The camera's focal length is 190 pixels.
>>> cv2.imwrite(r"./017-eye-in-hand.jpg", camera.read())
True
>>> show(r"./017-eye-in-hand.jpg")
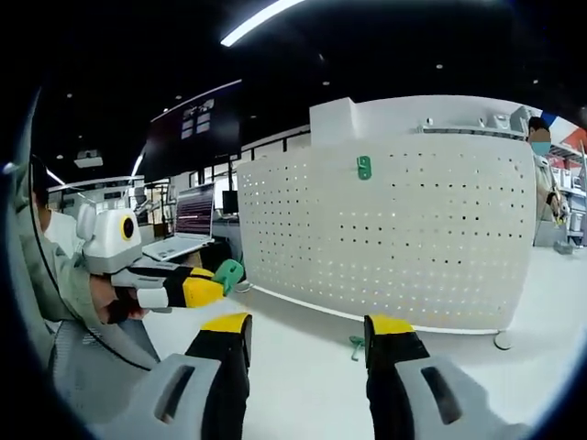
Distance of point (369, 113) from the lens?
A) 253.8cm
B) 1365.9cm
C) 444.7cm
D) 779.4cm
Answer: A
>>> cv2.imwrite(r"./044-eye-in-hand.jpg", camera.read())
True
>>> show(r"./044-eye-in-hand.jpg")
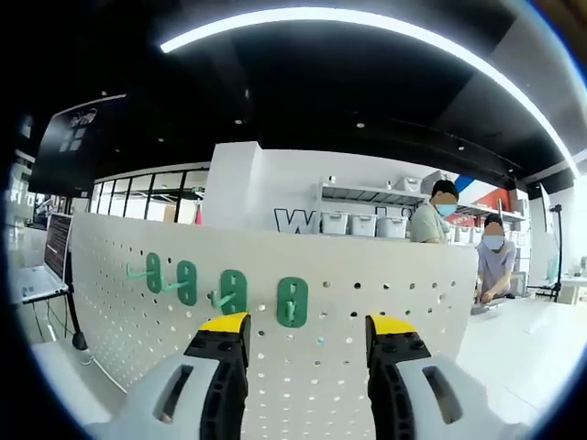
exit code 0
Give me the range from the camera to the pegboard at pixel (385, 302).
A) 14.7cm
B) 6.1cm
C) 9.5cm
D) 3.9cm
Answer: A
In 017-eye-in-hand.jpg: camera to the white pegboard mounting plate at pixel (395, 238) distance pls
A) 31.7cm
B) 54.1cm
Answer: A
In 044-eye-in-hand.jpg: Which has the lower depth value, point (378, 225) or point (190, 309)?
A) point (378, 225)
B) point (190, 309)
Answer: B
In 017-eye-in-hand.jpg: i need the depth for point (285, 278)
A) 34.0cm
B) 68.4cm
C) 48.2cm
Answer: C
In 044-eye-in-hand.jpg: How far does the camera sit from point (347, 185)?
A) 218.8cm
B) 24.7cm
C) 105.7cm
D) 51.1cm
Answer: A
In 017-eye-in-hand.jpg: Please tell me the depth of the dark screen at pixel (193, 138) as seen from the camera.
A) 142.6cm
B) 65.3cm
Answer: B
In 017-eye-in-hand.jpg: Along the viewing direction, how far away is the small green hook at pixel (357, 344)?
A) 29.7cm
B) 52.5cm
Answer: A
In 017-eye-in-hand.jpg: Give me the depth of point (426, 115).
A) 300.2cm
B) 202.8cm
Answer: B
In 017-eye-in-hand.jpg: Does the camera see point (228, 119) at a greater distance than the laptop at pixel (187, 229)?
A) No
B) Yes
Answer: A
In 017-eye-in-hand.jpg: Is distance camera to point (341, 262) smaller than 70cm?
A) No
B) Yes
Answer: B
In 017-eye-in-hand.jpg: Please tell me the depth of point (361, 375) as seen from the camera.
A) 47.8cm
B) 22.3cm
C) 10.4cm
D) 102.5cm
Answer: B
